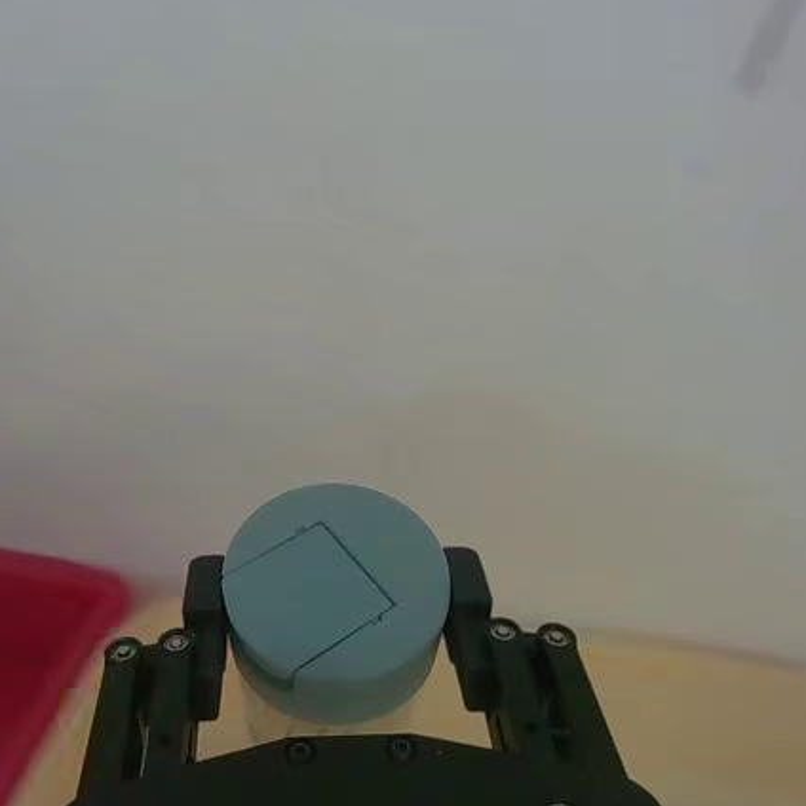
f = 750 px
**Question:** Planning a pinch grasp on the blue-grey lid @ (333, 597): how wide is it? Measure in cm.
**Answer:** The width of the blue-grey lid @ (333, 597) is 4.7 centimetres.

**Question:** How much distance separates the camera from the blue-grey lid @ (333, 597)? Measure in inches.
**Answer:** The distance from the camera to the blue-grey lid @ (333, 597) is 6.1 inches.

